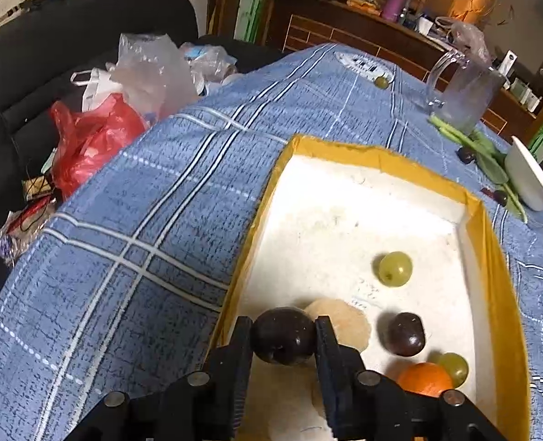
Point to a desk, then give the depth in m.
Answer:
(111, 236), 0.155 m

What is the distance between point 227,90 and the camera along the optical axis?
0.291 m

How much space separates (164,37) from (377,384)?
2.491ft

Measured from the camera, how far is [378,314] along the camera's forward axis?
0.169 meters

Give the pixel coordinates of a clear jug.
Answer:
(466, 93)

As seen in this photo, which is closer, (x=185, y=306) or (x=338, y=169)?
(x=185, y=306)

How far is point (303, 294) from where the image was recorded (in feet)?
0.553

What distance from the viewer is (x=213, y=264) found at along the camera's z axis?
16.6 centimetres

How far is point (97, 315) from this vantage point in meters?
0.124

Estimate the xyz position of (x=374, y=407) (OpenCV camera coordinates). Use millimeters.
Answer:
(27, 49, 59)

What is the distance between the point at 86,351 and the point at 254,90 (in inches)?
11.57

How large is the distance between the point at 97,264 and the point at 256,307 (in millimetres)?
99

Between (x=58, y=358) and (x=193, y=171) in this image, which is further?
(x=193, y=171)

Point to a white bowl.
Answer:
(531, 177)

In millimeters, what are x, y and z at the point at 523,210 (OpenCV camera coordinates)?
(377, -29, 299)

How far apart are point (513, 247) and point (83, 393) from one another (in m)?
0.418

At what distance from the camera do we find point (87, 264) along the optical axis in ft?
0.458

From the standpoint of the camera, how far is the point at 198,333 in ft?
0.462

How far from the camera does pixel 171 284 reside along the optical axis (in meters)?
0.150

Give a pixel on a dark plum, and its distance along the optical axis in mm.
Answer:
[283, 335], 99 mm

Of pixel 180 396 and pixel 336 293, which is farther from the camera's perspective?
pixel 336 293

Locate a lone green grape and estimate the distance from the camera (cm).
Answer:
[382, 82], 42.6 cm
